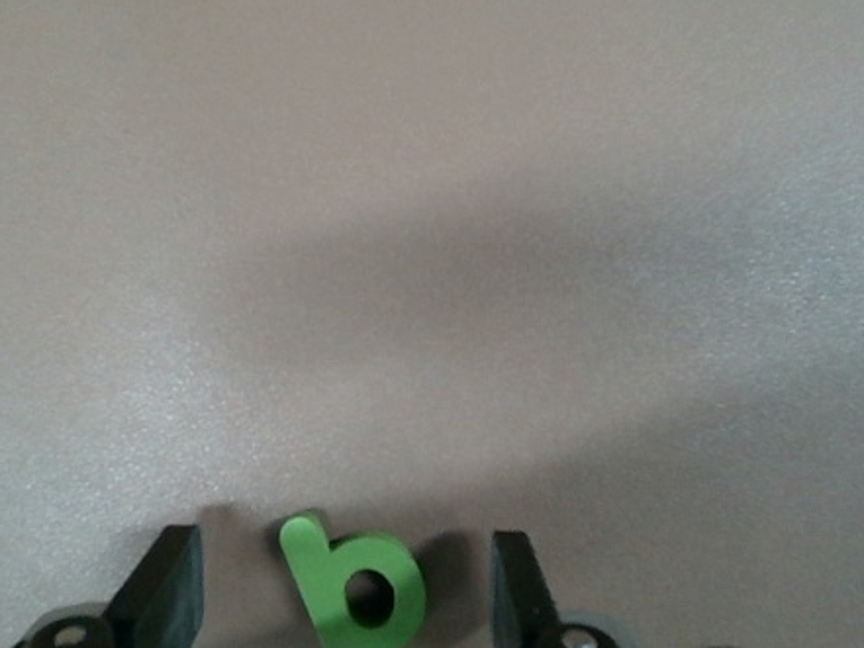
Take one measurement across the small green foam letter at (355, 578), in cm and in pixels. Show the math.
Actual size: about 2.4 cm
Edge pixels: (304, 600), (411, 556)
Size in pixels = sqrt((411 - 304)^2 + (600 - 556)^2) = 116 px
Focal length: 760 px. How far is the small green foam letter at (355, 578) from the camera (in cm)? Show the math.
Distance from the camera = focal length * actual size / size in pixels = 760 * 2.4 / 116 = 15.7 cm
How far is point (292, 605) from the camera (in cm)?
16.4
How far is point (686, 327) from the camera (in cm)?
17.1
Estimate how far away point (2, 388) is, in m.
0.17
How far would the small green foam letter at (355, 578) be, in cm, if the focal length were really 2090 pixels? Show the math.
Distance from the camera = focal length * actual size / size in pixels = 2090 * 2.4 / 116 = 43.2 cm
